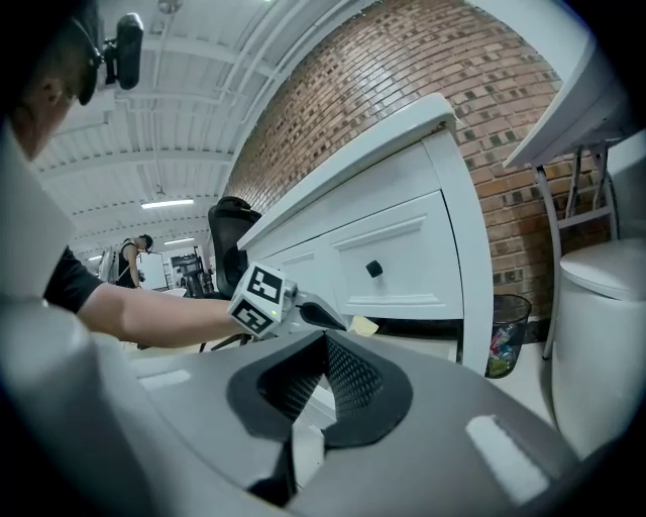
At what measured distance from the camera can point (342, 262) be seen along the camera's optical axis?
36.5 cm

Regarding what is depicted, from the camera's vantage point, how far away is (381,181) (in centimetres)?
26.2

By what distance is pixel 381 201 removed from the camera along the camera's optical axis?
0.890 feet

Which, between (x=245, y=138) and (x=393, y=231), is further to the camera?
(x=245, y=138)

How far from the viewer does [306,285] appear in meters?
0.491

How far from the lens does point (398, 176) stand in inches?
9.36

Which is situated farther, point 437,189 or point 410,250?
point 410,250

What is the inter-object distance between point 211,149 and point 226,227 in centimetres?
256.0

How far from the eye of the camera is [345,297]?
1.245ft

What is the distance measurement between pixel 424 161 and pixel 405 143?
45 mm

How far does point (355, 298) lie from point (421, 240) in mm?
199

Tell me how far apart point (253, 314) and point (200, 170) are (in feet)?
12.935

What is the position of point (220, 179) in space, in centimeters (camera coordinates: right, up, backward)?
(-247.5, 185.7, -299.3)

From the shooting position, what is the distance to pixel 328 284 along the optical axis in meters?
0.415

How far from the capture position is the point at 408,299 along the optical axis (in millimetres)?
267

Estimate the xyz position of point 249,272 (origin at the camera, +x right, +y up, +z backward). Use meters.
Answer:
(-0.108, -0.022, -0.208)

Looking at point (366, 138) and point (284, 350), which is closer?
point (284, 350)
